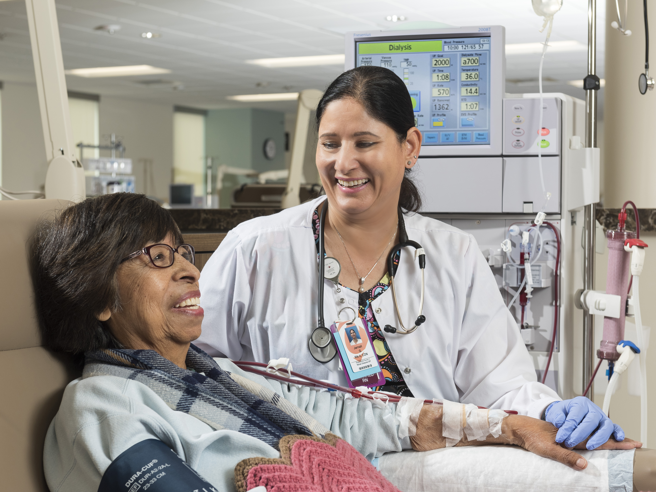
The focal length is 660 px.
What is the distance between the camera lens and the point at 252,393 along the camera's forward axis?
1217mm

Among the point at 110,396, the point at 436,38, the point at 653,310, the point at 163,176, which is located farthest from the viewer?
the point at 163,176

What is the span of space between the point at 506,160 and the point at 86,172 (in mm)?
7847

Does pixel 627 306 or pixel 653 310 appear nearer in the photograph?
pixel 627 306

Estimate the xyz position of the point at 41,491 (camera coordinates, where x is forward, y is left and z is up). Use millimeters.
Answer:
(1028, 443, -380)

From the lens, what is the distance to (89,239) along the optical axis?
44.0 inches

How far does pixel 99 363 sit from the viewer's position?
1106mm

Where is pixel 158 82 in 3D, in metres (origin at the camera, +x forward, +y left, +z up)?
(10.45, 2.67, 2.57)

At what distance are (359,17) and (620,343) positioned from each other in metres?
5.48

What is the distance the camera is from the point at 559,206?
1.89 m

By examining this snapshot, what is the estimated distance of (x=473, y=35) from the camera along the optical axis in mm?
1915

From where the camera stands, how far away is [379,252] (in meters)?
1.65

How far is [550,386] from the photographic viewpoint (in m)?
1.88

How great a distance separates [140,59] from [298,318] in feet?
26.2

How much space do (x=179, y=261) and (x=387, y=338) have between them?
1.88 feet

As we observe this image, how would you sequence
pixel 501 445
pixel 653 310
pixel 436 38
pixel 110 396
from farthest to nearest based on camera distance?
pixel 653 310 > pixel 436 38 > pixel 501 445 > pixel 110 396

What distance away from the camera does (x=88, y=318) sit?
44.0 inches

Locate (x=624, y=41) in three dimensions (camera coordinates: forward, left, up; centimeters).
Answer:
(279, -126, 87)

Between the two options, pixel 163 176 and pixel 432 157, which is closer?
pixel 432 157

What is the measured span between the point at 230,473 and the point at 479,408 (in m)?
0.57

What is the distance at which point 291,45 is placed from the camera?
7.94 meters

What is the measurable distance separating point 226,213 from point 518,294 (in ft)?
4.36

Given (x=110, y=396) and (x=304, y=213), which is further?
(x=304, y=213)
